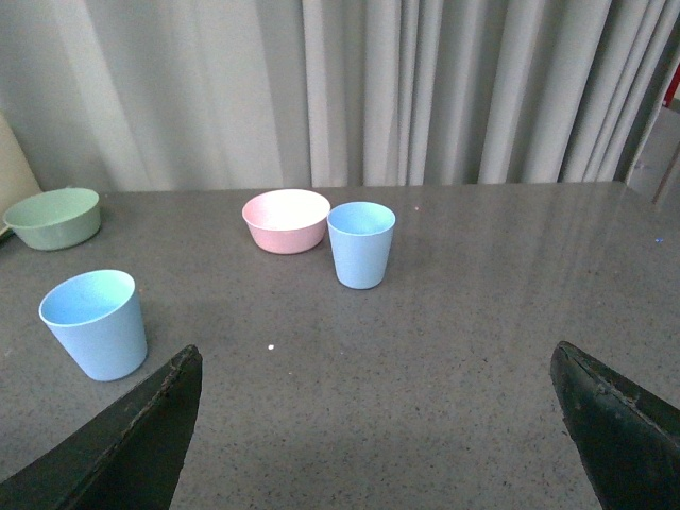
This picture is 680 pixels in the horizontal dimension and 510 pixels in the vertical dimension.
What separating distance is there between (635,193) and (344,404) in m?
0.643

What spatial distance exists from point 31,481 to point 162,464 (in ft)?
0.079

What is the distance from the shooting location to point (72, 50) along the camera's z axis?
61.4 cm

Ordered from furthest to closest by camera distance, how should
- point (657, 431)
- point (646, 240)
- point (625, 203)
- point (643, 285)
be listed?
point (625, 203) > point (646, 240) > point (643, 285) > point (657, 431)

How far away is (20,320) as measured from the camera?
461 millimetres

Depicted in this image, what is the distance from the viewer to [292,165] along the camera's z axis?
72.3 cm

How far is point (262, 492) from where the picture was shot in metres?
0.300

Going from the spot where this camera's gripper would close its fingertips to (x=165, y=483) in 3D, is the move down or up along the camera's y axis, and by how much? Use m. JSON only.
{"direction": "down", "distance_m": 0.021}

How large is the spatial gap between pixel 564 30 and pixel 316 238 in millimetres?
467

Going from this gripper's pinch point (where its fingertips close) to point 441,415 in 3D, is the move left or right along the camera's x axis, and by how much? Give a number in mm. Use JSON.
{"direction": "right", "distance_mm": 76}

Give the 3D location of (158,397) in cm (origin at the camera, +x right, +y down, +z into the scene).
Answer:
(-3.4, 2.6, 7.9)

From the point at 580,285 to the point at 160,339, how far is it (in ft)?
1.560

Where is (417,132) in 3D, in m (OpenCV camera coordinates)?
(0.122, -0.204, 0.676)

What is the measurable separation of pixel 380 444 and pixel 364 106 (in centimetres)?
51.1

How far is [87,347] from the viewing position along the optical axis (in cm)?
35.5

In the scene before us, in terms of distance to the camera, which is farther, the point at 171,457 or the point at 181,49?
the point at 181,49

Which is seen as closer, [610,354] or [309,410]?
[309,410]

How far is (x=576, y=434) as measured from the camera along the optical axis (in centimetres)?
9.0

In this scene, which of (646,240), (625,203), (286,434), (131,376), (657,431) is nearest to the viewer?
(657,431)

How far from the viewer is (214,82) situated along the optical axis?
0.646m

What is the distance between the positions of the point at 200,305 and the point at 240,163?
0.335 metres

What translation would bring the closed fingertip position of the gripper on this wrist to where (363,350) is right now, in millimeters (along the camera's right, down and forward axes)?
(15, 66, 314)

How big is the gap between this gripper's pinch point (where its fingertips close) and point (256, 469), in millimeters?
263

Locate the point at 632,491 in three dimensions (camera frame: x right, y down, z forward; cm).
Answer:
(5.3, 4.2, 7.6)

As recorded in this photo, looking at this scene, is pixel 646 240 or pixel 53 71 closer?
pixel 646 240

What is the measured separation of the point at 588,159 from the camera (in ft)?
2.317

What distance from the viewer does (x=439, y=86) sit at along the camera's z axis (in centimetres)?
65.0
